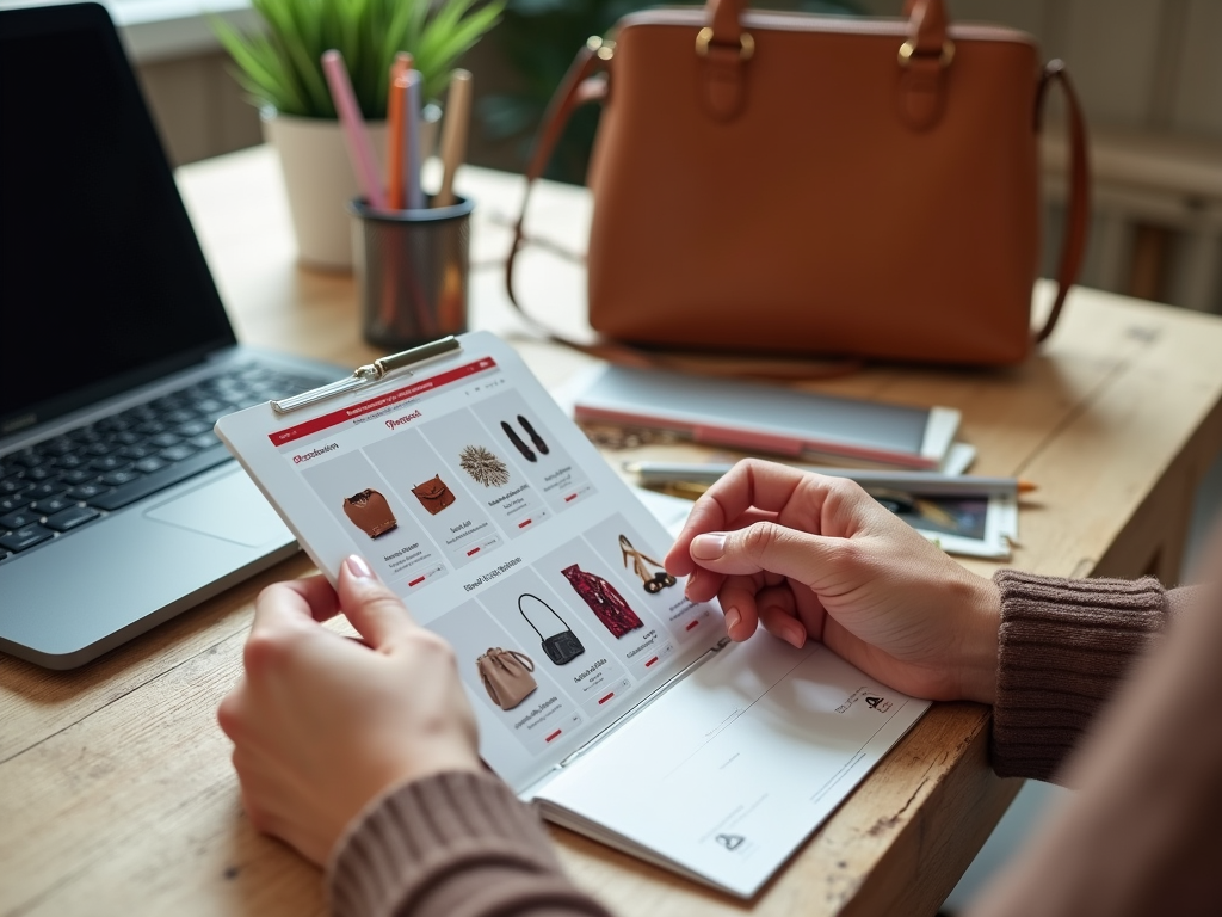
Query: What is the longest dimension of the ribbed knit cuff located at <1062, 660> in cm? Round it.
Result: 9 cm.
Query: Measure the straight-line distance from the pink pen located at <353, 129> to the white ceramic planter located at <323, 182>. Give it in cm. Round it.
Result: 11 cm.
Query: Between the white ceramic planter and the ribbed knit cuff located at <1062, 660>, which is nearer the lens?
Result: The ribbed knit cuff.
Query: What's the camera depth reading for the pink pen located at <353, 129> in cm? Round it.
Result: 108 cm.
